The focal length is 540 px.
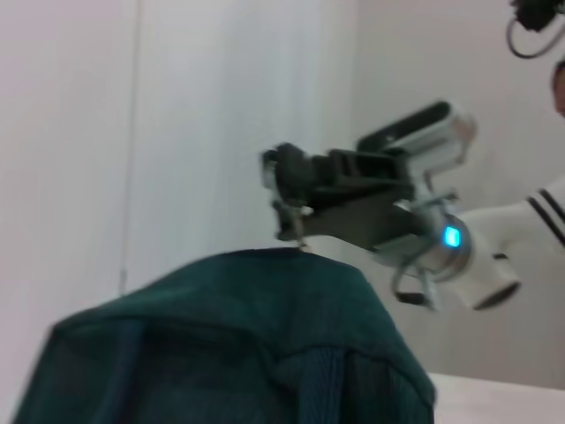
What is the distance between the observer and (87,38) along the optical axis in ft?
1.84

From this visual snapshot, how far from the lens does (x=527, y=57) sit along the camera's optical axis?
1.38 m

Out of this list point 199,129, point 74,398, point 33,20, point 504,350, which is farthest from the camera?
point 504,350

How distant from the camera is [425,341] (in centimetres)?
141.6

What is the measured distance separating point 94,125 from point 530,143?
1.16m

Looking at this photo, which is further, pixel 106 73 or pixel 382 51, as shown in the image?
pixel 382 51

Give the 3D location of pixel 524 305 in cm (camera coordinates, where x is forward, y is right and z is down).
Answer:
(136.6, 62.3, 22.8)

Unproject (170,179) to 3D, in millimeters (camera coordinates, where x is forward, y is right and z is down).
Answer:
(718, -142, -46)

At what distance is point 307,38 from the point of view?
1.10 meters

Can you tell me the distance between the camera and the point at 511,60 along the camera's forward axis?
54.57 inches

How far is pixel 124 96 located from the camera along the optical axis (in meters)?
0.62

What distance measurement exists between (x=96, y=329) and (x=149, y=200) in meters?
0.43

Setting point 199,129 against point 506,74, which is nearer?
point 199,129

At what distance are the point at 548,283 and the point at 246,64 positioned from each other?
0.96m

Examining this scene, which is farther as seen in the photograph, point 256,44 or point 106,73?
point 256,44

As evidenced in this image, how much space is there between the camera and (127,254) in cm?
65.3

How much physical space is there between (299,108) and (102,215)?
0.59m

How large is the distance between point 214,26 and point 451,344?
102.6cm

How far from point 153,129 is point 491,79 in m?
1.04

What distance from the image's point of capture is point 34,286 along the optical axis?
0.53 metres

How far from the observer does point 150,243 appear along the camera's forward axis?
0.69 meters

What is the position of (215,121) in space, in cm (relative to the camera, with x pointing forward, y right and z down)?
(80.5, -9.1, -13.9)

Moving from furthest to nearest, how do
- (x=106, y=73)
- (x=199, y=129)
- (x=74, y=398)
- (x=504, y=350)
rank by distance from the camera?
(x=504, y=350), (x=199, y=129), (x=106, y=73), (x=74, y=398)
